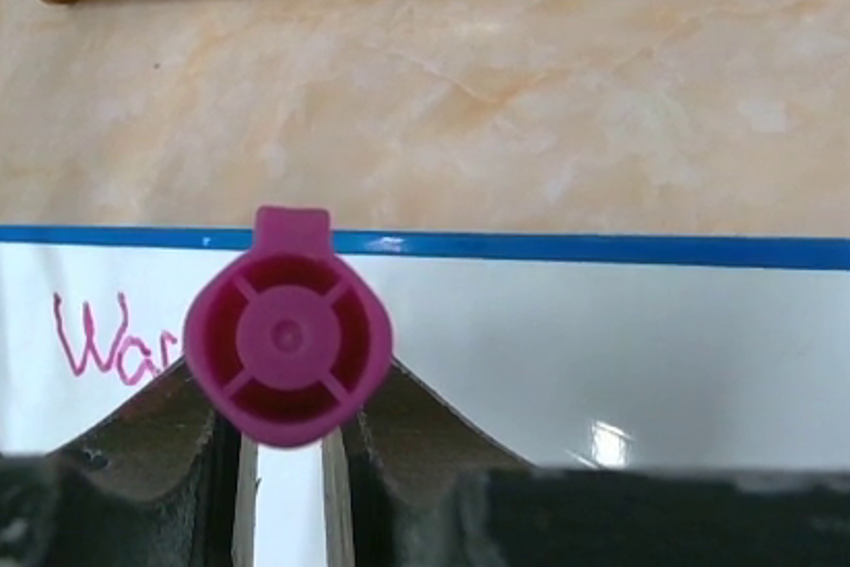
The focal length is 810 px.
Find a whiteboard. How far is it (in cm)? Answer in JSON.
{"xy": [595, 351], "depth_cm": 17.2}
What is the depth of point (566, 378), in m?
0.175
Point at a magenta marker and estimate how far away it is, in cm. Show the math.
Pixel: (287, 337)
Edge pixels: (239, 257), (339, 426)
Size in the image = √((339 − 239)² + (426 − 257)²) = 196 px
Actual size ≈ 1.8 cm
Distance = focal length × actual size / size in the image = 810 × 1.8 / 196 = 7.4 cm
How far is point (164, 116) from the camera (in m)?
0.491
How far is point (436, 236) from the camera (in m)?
0.191
